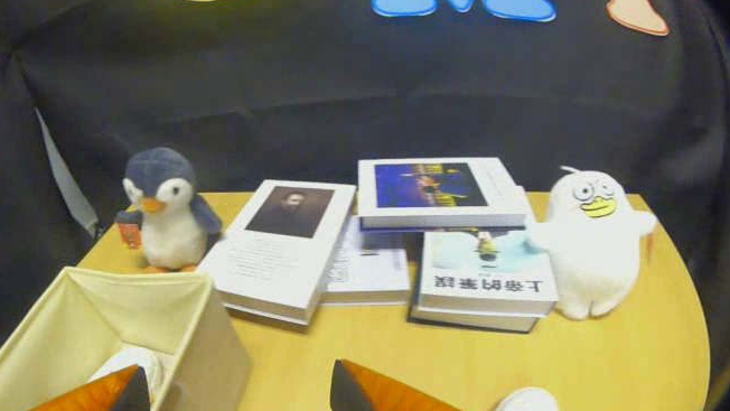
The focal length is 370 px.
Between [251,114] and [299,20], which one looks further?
[251,114]

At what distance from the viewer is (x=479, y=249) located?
1.539ft

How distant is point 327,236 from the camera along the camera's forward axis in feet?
1.673

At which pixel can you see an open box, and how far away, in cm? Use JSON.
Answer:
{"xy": [68, 334], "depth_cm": 28.1}

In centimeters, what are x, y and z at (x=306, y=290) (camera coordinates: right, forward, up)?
(-6.6, 41.8, -11.4)

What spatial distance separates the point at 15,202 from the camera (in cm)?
62.8

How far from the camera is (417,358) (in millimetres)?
402

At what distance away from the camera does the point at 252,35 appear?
649 mm

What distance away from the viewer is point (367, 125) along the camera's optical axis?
2.504ft

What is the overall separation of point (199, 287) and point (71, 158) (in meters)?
0.894

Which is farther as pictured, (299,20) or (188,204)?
(299,20)

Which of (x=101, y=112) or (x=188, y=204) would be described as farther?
(x=101, y=112)

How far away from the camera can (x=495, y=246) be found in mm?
473

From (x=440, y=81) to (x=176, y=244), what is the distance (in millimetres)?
598

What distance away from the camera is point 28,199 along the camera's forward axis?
673 millimetres

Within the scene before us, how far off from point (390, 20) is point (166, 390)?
2.388 feet

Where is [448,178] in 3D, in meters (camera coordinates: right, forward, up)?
(0.135, 0.578, 0.049)

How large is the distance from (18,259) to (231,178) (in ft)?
2.109
